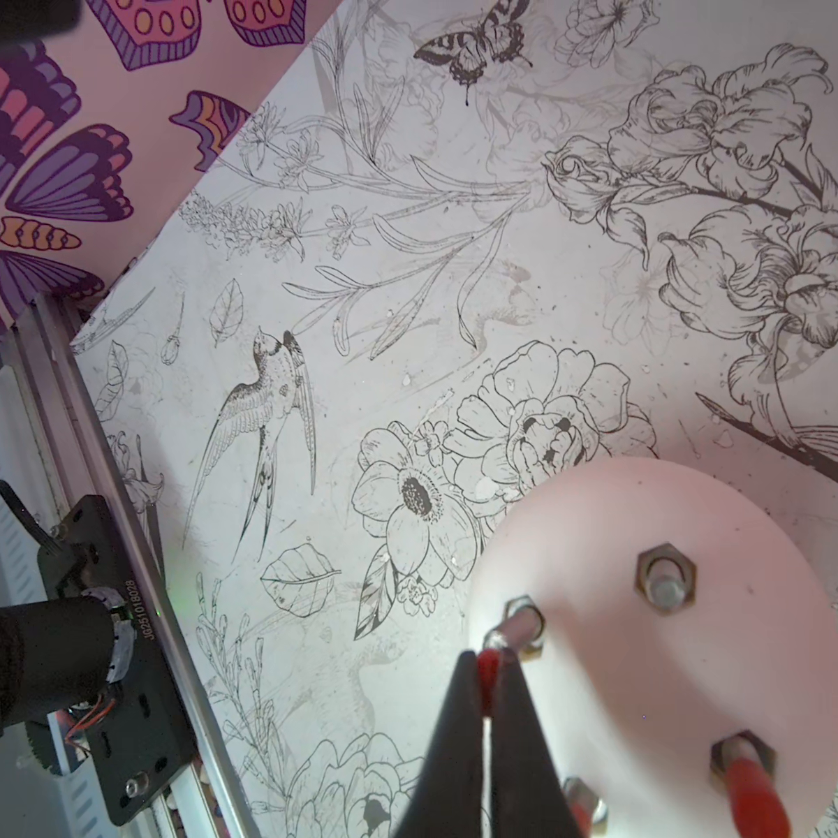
Query: Check: the white dome seen at [732, 652] lies to the left of the end effector?
Result: no
Query: How far from the tips of my gripper is the cap seen at [755, 794] (cm)?
Result: 6 cm
Query: I want to know the distance between the gripper fingertips and the bare screw seen at [521, 626]. (in cm)
Result: 3 cm
Query: i need the depth for the white dome seen at [732, 652]
(in cm)
Result: 11 cm
